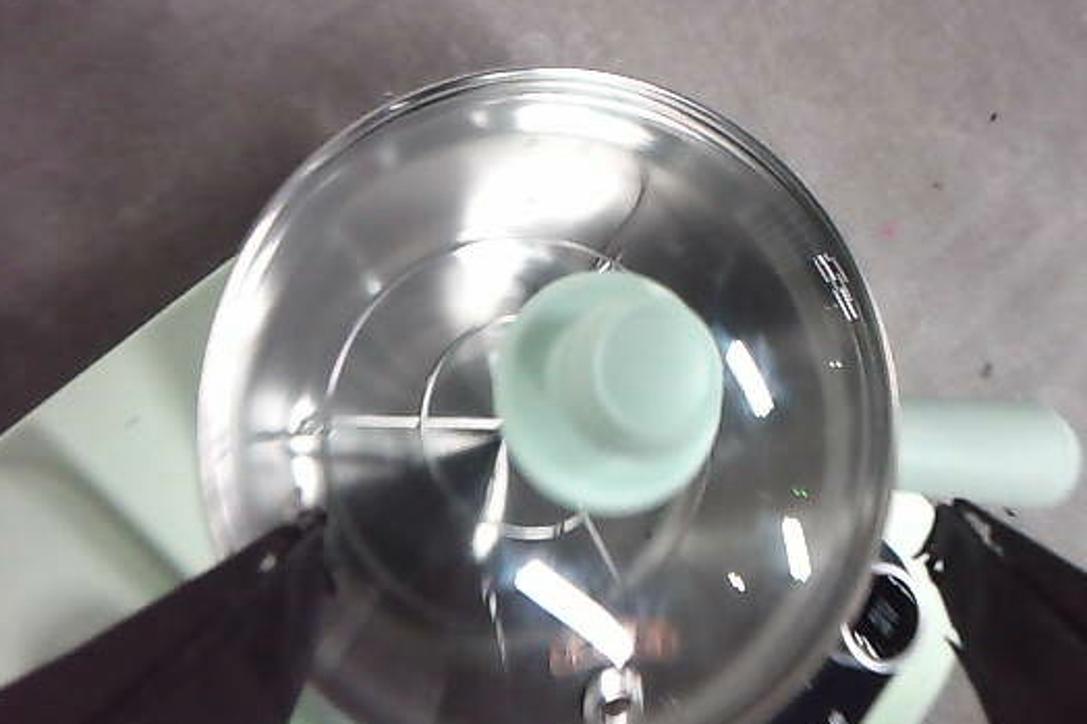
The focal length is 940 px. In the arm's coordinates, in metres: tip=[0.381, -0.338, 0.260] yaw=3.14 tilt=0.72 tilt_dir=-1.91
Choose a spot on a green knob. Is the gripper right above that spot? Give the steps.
Green knob: at (606, 388)
Spot straight below the gripper: (525, 566)
Error right in the picture ≈ 0.004 m
Error up in the picture ≈ 0.028 m
Picture right, in the arm's axes = (cos(yaw), sin(yaw)) = (cos(3.14), sin(3.14)) = (-1.000, 0.002)
Picture up, in the arm's axes = (-sin(yaw), cos(yaw)) = (-0.002, -1.000)
Move = error right * picture right + error up * picture up = 0.004 * (-1.000, 0.002) + 0.028 * (-0.002, -1.000) = (-0.004, -0.028) m
New position = tip + move = (0.381, -0.338) + (-0.004, -0.028) = (0.377, -0.366) m
Length of the move = sqrt((-0.004)^2 + (-0.028)^2) = 0.028 m
Lined up (within 0.02 m)? 0.028 >= 0.02, so no
